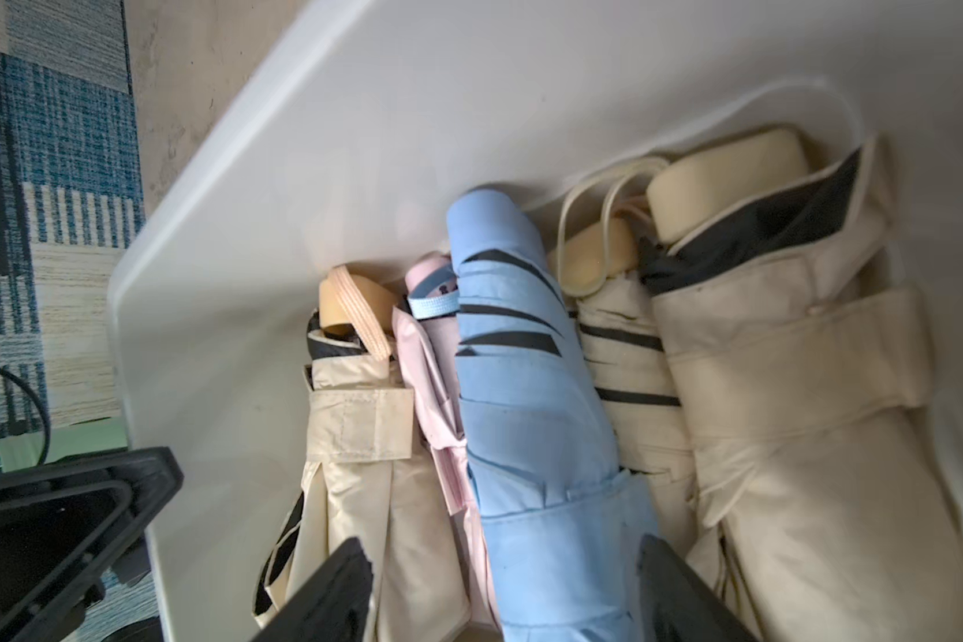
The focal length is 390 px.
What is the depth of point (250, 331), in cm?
20.7
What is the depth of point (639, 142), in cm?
14.2
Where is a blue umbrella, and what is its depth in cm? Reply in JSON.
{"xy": [568, 515], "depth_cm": 12.4}
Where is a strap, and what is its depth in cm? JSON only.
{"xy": [842, 364], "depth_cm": 11.2}
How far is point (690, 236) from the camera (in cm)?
13.4
